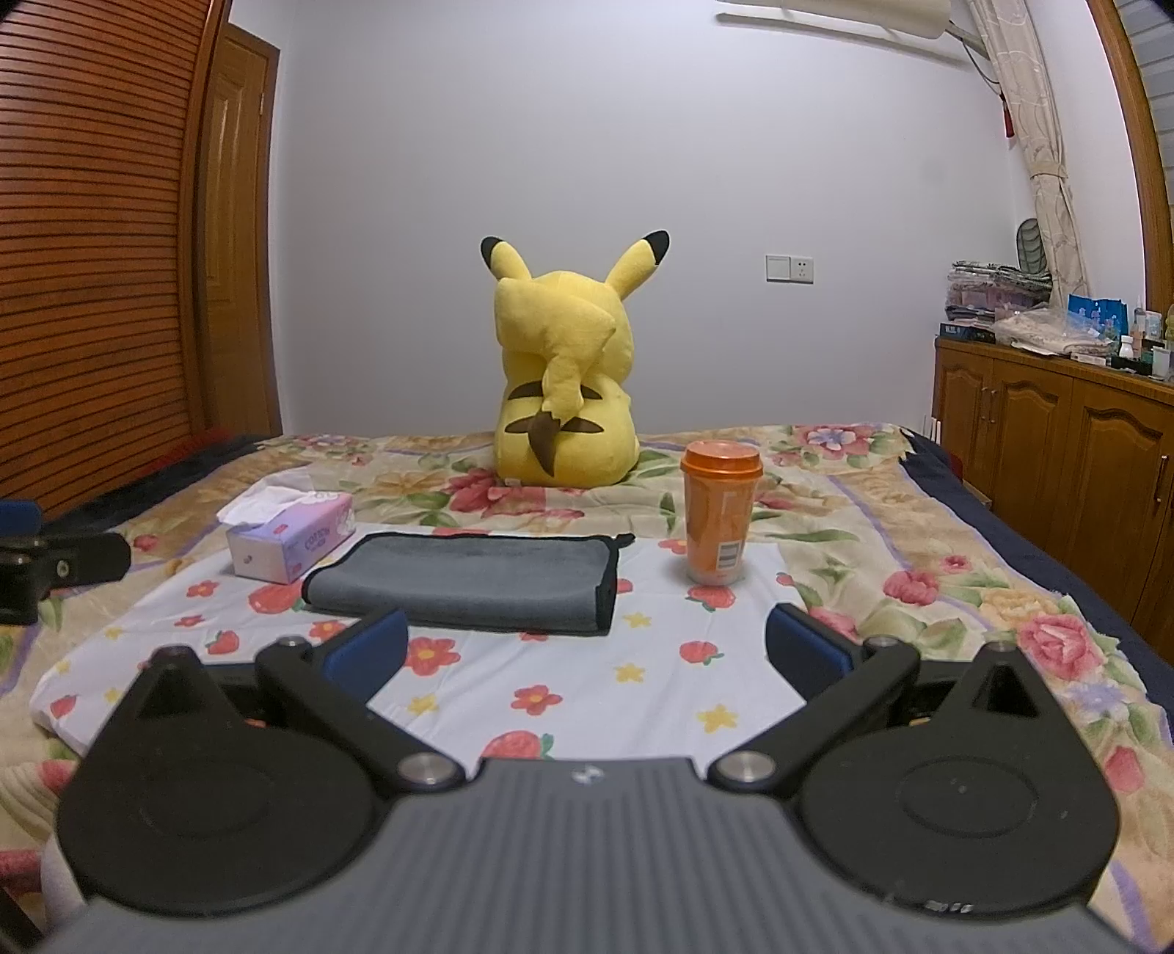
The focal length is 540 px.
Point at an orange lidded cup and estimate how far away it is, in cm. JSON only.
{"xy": [720, 514], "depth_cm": 50.6}
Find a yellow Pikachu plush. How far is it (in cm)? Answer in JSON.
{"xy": [562, 382], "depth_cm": 80.3}
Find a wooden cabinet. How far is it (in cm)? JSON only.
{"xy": [1057, 441], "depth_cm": 100.3}
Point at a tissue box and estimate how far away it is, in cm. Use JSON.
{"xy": [290, 544], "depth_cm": 51.8}
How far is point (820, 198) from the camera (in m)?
1.567
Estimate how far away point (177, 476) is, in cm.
78.9
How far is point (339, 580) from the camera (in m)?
0.481
